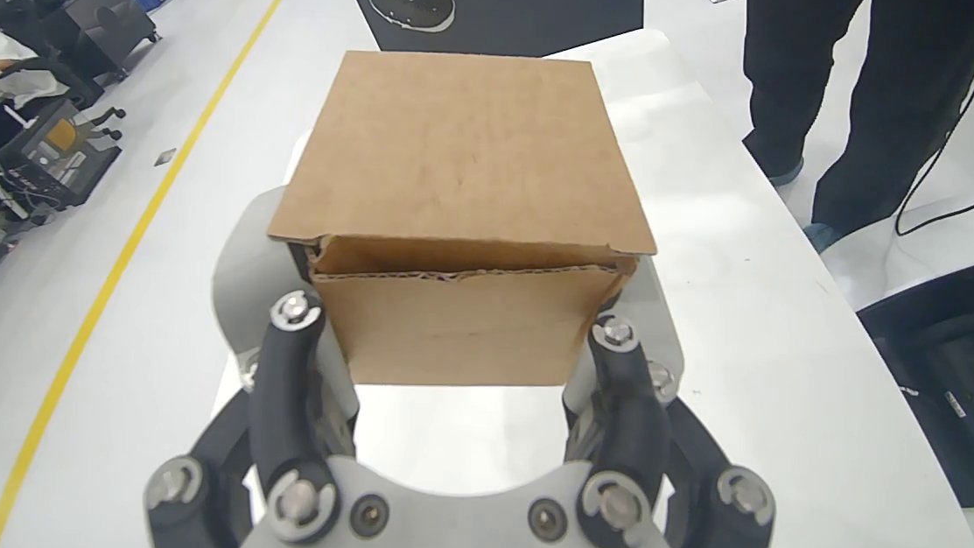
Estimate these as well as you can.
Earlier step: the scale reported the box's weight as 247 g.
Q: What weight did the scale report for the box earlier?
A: It reported 247 g.
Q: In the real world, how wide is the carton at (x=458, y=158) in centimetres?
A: 8.7 centimeters
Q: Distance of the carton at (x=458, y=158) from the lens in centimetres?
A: 10.8 centimeters
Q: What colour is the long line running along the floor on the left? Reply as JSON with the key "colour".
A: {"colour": "yellow"}
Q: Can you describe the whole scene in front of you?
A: My gripper is around a brown cardboard box above a white-covered surface. Someone in dark trousers stands on the right, and there is a pale floor with a painted line and some dark equipment on the left.
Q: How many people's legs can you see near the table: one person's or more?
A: I can see the legs of one person.
